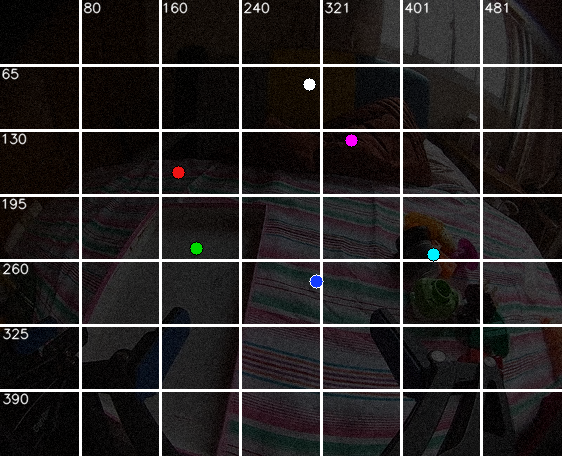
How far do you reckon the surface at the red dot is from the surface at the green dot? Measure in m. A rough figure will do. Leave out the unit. 0.28
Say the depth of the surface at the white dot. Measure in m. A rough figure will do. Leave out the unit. 0.73
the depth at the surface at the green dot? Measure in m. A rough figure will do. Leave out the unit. 0.28
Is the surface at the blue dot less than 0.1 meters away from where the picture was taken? no
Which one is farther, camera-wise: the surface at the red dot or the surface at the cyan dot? surface at the red dot
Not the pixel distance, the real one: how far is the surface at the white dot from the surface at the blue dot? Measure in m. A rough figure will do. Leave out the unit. 0.88
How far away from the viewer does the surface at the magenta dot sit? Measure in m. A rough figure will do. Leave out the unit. 0.41
